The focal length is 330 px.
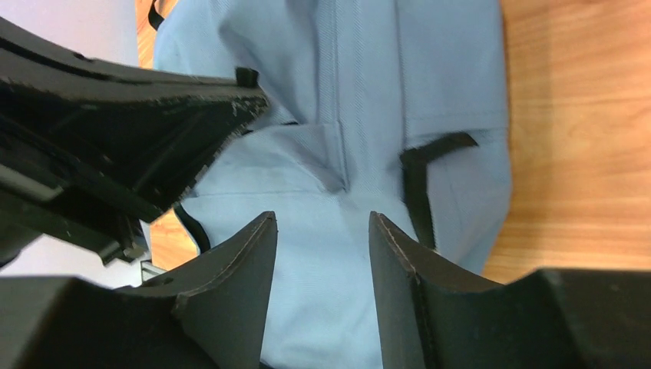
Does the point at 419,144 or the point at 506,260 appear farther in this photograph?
the point at 506,260

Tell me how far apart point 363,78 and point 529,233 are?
0.481 feet

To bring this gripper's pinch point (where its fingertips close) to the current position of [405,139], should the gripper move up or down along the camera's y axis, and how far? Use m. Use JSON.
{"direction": "up", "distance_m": 0.042}

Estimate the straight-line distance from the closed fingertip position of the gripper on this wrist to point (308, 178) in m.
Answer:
0.080

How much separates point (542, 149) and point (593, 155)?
25 mm

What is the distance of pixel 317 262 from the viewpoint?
26.6 cm

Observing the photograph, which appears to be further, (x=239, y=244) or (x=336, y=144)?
(x=336, y=144)

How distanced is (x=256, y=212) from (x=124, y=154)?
0.151 m

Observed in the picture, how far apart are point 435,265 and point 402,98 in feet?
0.392

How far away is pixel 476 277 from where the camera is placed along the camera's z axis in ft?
0.256

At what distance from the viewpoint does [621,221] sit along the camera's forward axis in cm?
18.2

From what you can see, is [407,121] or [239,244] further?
[407,121]

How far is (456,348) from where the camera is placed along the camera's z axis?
55 mm

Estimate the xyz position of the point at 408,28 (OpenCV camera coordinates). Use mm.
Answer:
(49, -87, 186)

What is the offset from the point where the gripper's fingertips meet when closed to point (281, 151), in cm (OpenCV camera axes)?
(-1.9, -3.7, 4.9)

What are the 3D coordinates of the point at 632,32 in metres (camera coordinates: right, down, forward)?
(0.166, -0.080, 0.175)

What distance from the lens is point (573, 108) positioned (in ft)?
0.635

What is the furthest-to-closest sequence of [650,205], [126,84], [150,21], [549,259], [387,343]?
[150,21], [549,259], [650,205], [126,84], [387,343]

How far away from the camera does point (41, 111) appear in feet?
0.361

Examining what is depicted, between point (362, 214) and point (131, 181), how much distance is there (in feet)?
0.420

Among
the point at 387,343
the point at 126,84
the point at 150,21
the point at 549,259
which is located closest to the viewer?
the point at 387,343

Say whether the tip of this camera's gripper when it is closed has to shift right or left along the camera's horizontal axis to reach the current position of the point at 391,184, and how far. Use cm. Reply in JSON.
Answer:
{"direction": "right", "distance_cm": 4.5}

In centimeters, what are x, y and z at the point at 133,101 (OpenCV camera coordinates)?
(-7.4, -3.2, 12.8)

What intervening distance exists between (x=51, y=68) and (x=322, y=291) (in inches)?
8.76

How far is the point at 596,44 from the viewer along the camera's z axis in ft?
0.609

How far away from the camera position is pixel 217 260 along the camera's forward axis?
91mm

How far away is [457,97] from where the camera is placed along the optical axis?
0.579ft
